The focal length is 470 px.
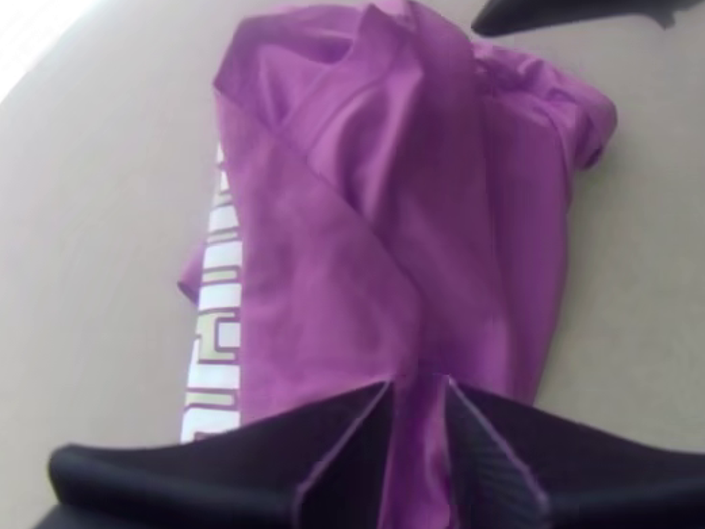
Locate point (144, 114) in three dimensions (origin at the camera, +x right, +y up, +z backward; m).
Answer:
(-0.148, 0.104, -0.293)

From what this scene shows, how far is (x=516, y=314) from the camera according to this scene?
0.744 feet

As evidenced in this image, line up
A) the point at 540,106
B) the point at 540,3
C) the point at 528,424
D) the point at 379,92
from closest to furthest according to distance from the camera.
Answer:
the point at 528,424, the point at 540,3, the point at 379,92, the point at 540,106

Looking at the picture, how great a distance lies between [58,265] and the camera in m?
0.260

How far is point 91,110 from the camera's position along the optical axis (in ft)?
0.975

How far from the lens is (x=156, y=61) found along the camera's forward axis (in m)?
0.308

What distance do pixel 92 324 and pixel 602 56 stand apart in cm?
40.9

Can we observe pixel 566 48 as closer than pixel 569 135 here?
No

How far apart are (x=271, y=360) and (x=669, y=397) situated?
0.747ft

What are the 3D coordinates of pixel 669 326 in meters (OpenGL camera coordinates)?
(0.193, -0.038, -0.238)

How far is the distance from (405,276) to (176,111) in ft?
0.665

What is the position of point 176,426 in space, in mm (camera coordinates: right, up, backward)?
(-97, -86, -230)

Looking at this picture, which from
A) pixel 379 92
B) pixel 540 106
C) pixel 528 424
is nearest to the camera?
pixel 528 424

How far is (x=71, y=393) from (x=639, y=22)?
1.721ft

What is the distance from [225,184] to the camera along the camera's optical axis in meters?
0.260

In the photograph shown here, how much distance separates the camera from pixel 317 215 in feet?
0.650

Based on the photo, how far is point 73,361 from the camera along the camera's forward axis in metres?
0.241

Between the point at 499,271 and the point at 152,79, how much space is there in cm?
27.5

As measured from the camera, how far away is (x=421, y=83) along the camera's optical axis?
20.1 cm

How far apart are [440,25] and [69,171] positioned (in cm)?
26.0

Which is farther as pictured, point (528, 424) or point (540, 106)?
point (540, 106)

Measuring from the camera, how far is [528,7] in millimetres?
141

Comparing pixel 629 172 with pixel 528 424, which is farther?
pixel 629 172
